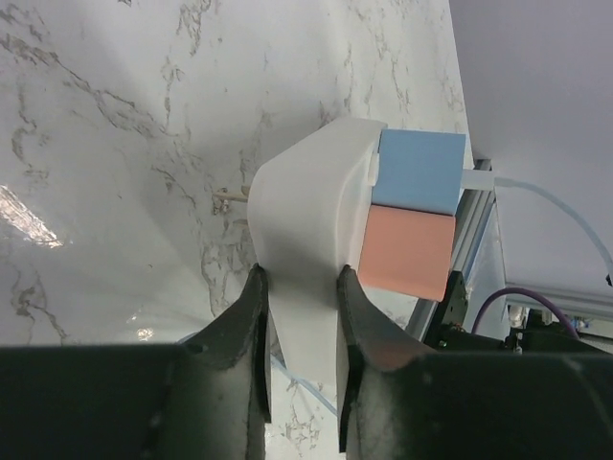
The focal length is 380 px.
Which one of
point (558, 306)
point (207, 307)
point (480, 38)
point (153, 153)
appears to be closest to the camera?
point (153, 153)

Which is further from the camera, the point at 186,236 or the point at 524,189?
the point at 524,189

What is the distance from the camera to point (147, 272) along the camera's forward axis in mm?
144

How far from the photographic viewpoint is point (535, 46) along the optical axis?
0.432 m

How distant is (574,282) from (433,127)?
46.9 cm

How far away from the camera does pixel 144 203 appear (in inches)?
5.57

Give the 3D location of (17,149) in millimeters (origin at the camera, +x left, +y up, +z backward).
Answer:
(87, 24, -109)

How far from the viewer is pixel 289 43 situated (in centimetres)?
19.8

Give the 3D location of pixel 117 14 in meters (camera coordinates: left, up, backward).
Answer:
(0.067, 0.075, -0.129)

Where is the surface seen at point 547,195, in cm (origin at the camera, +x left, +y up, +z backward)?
(-34.9, 5.3, -55.3)

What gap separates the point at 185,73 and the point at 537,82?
46.4 centimetres

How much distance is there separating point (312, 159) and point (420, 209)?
3.02 inches

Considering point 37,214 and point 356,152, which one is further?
point 356,152

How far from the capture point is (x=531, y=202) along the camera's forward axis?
578mm

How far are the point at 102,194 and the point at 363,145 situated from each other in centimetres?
10.1

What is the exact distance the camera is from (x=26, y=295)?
0.113m

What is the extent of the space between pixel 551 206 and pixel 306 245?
57.3 cm

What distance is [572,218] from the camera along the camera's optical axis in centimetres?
56.0

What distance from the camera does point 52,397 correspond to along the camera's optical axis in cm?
3.1

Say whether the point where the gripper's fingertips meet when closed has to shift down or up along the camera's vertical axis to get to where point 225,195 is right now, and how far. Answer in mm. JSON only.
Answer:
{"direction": "up", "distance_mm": 34}

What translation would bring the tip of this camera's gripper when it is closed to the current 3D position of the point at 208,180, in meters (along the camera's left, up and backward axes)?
(0.044, 0.041, -0.014)

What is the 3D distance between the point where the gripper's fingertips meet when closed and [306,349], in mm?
36

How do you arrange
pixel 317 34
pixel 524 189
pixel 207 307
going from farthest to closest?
1. pixel 524 189
2. pixel 317 34
3. pixel 207 307

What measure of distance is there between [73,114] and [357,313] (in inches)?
4.31

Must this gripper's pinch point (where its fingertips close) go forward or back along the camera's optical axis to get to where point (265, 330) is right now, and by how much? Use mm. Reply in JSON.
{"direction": "back", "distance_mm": 34}

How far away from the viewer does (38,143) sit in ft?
0.372
